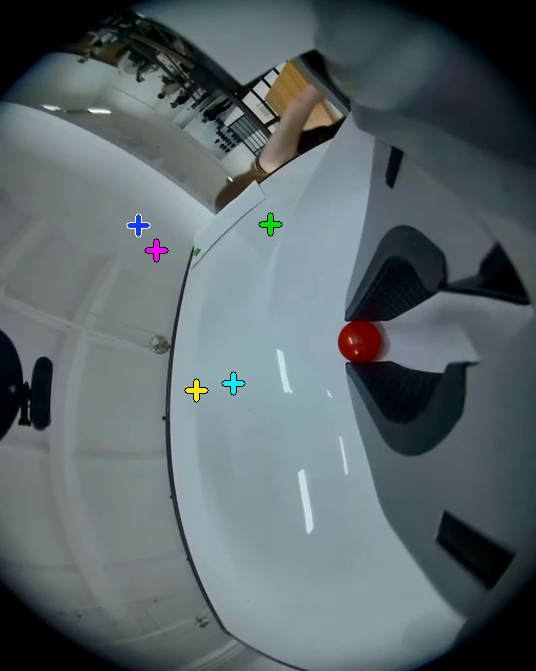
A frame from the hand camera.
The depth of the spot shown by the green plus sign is 23.3 cm.
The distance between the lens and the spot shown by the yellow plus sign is 21.5 cm.
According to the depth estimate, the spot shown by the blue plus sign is 158.2 cm from the camera.
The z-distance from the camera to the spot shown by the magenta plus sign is 185.3 cm.
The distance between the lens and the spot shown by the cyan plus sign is 17.1 cm.
